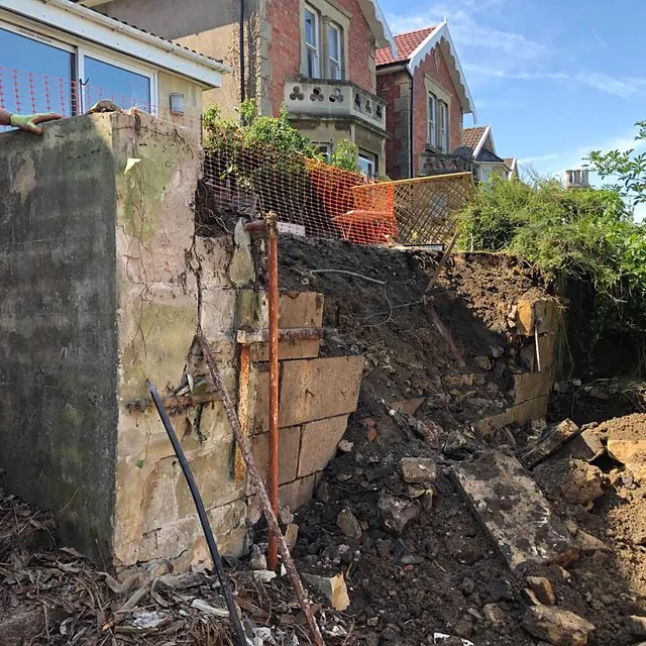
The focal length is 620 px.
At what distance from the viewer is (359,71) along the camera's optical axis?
17250 millimetres

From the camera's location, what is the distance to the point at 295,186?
924cm

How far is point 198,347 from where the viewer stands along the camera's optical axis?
373 cm

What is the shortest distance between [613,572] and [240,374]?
2952 millimetres

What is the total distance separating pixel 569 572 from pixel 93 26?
29.5ft

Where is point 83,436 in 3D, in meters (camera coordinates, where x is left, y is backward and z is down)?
(1.30, -3.37, 0.62)

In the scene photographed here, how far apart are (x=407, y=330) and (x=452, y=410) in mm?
1030

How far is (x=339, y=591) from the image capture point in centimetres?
379

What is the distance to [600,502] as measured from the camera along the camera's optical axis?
5102 millimetres

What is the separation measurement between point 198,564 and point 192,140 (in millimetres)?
2524

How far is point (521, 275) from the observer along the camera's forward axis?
8.48 m

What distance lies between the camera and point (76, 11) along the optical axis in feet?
27.9

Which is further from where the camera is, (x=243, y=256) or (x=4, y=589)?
(x=243, y=256)

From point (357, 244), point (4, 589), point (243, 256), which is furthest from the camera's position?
point (357, 244)

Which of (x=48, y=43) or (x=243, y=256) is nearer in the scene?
(x=243, y=256)

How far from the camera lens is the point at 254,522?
414 cm

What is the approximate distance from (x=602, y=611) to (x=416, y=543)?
1232 mm

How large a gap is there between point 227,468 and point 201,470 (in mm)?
226

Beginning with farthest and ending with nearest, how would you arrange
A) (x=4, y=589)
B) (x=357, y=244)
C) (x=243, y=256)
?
(x=357, y=244) > (x=243, y=256) > (x=4, y=589)

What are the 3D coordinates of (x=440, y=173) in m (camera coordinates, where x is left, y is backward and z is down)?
(-3.79, -20.06, -4.84)

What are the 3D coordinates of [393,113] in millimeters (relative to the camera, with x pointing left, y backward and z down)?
(-2251, -19953, -6722)

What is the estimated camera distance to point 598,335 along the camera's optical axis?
29.9 feet

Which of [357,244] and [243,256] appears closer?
[243,256]
